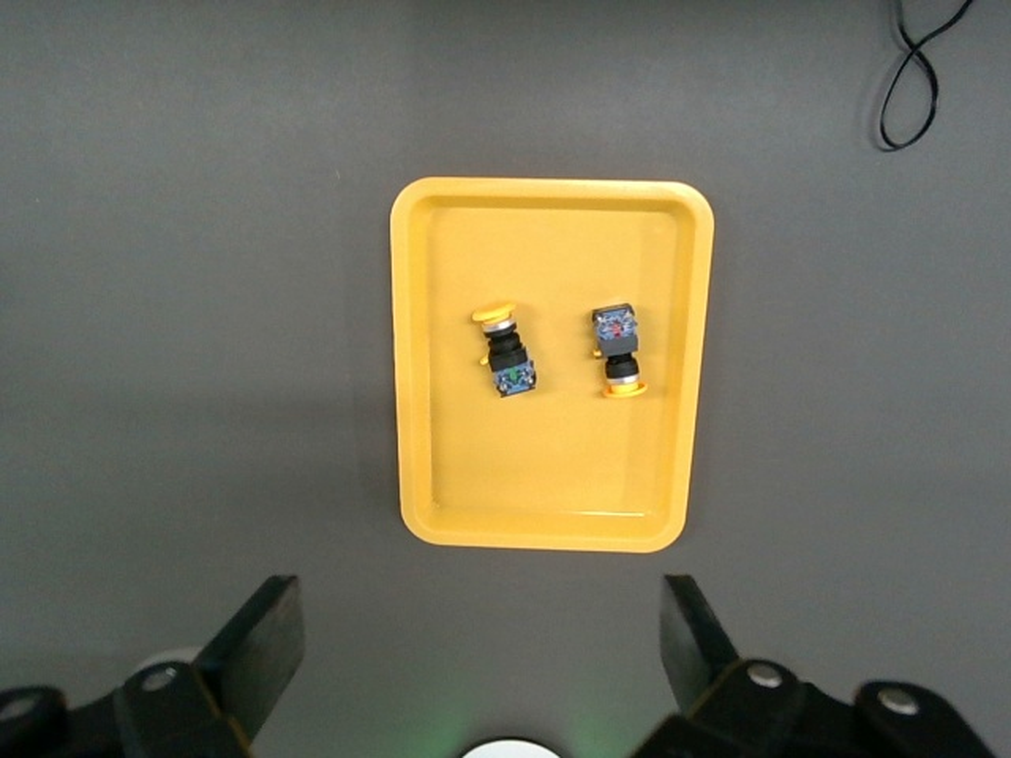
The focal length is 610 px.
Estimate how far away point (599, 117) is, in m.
0.503
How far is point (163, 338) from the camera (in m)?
0.574
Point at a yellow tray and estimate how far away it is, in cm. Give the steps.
Location: (559, 466)
Edge pixels: (544, 546), (553, 180)
Apparent size = sqrt((553 - 544)^2 + (546 - 180)^2) = 366 px
True size: about 33.0 cm
Distance = focal length * true size / apparent size = 610 * 33.0 / 366 = 55.0 cm
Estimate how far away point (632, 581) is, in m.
0.612
